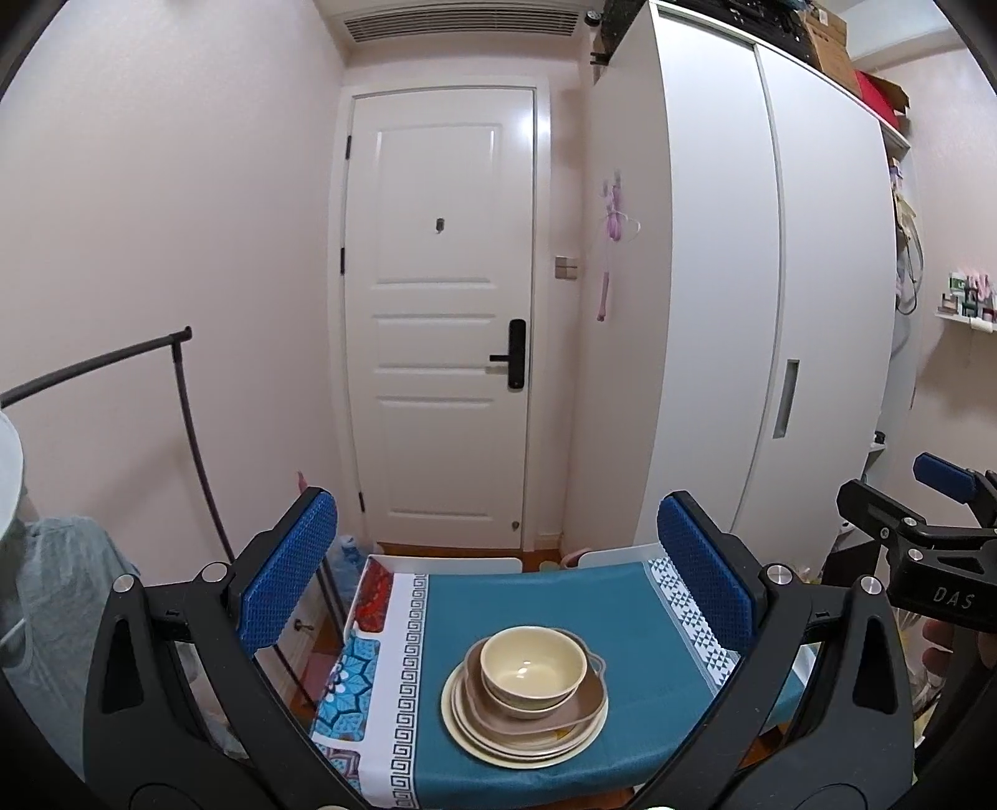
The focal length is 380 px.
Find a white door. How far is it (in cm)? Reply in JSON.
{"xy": [443, 312], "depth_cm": 136.9}
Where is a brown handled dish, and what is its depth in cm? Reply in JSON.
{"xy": [580, 711], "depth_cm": 31.0}
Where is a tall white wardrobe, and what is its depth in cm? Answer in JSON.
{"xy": [748, 281], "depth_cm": 65.9}
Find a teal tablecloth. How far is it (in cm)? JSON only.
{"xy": [536, 599], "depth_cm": 52.8}
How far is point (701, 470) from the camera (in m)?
0.751
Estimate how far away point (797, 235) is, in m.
0.634
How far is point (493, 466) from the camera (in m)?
1.514
